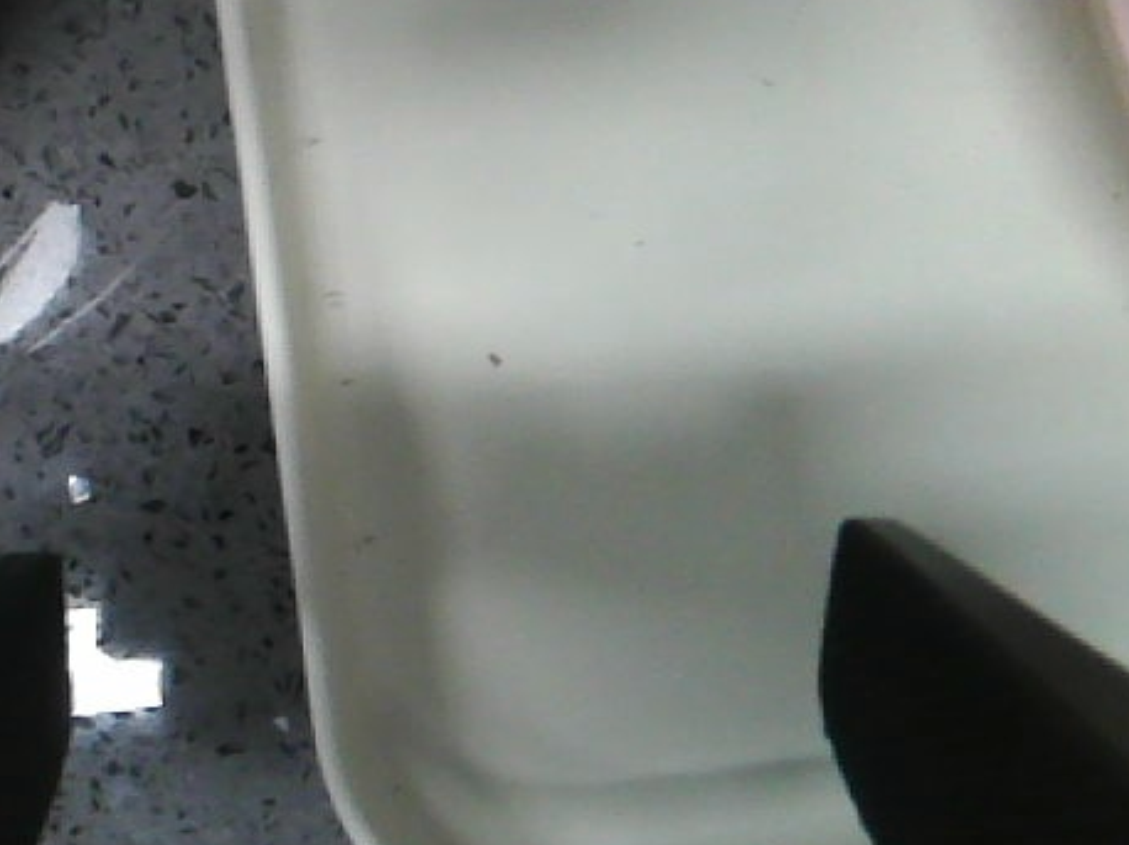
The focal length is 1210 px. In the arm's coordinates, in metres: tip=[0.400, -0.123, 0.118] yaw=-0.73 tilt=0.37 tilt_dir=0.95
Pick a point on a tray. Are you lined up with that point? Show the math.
Tray: pixel (708, 208)
Going straight down, the gripper lands at: (450, 536)
Error right in the picture ≈ 0.034 m
Error up in the picture ≈ 0.044 m
Picture right, in the arm's axes = (cos(yaw), sin(yaw)) = (cos(-0.73), sin(-0.73)) = (0.745, -0.667)
Picture up, in the arm's axes = (-sin(yaw), cos(yaw)) = (0.667, 0.745)
Move = error right × picture right + error up × picture up = 0.034 × (0.745, -0.667) + 0.044 × (0.667, 0.745) = (0.055, 0.010) m
Target = tip + move = (0.400, -0.123) + (0.055, 0.010) = (0.455, -0.113) m
Distance to move = √(0.055² + 0.010²) = 0.056 m
Lined up (within 0.02 m)? 0.056 ≥ 0.02, so no
